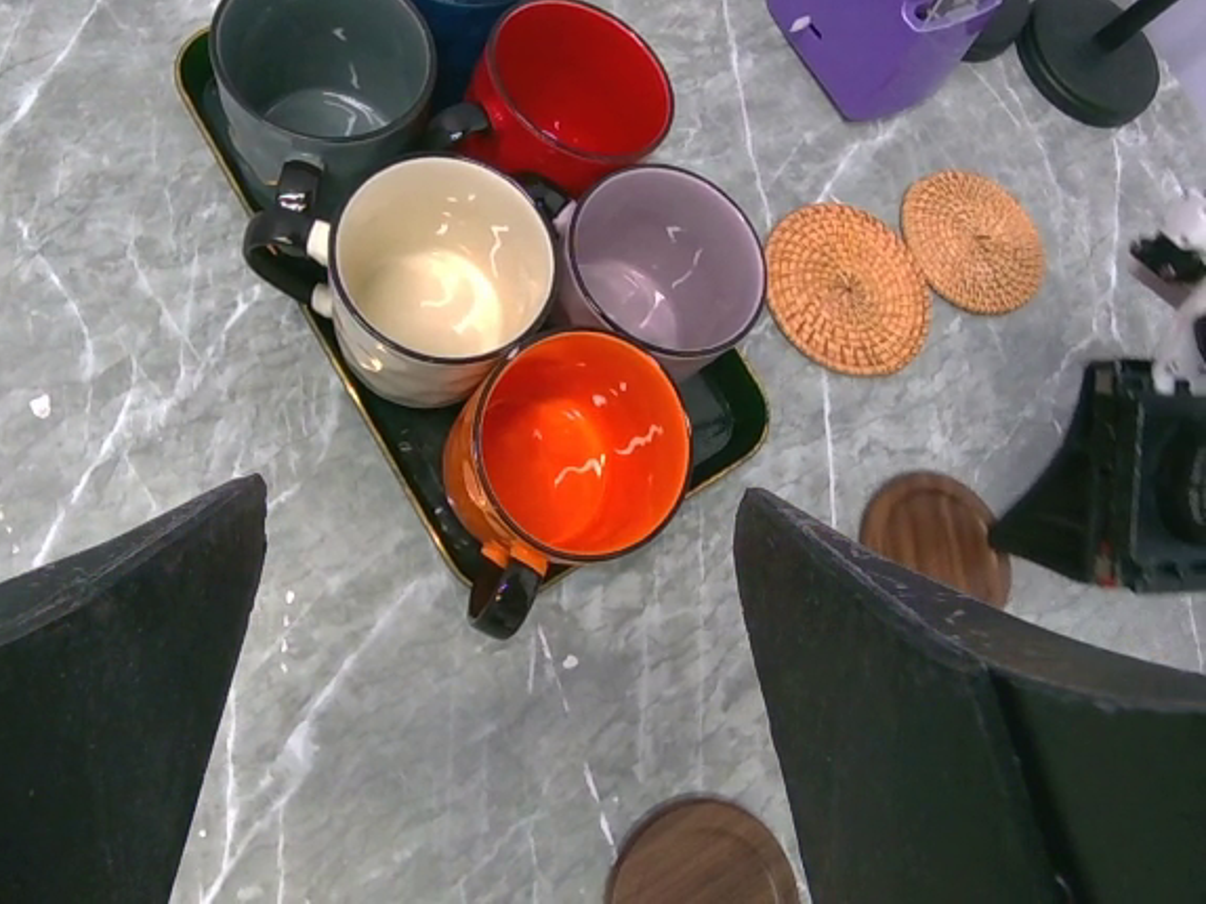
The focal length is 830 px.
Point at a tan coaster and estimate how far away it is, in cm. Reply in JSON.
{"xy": [975, 242], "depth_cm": 50.3}
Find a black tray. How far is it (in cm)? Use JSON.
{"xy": [723, 398], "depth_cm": 42.6}
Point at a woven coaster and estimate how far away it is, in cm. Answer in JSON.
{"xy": [849, 295], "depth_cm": 46.7}
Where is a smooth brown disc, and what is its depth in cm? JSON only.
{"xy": [927, 524], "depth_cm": 43.4}
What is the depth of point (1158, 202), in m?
0.561
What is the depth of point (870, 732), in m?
0.088
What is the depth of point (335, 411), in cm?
38.2
